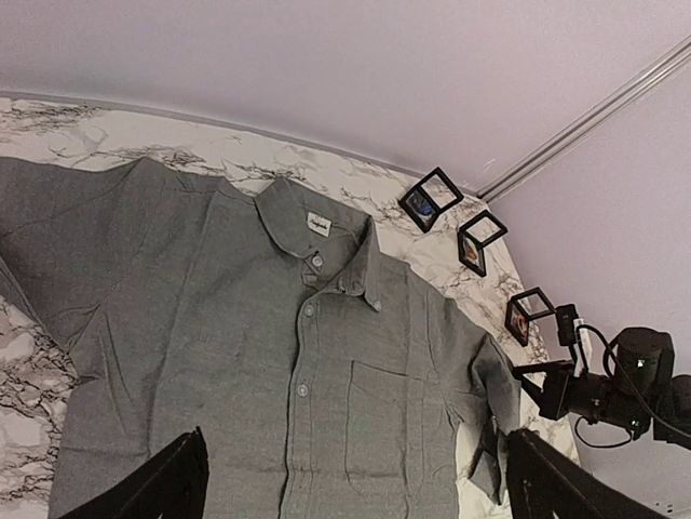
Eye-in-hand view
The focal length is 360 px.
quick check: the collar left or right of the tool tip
left
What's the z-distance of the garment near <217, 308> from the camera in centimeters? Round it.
33 centimetres
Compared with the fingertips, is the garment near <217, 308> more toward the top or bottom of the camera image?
top
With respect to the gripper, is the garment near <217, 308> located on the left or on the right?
left
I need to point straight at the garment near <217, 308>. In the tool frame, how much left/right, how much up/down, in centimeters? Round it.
left by 13 centimetres, down by 8 centimetres
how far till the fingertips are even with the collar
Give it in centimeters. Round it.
34 centimetres
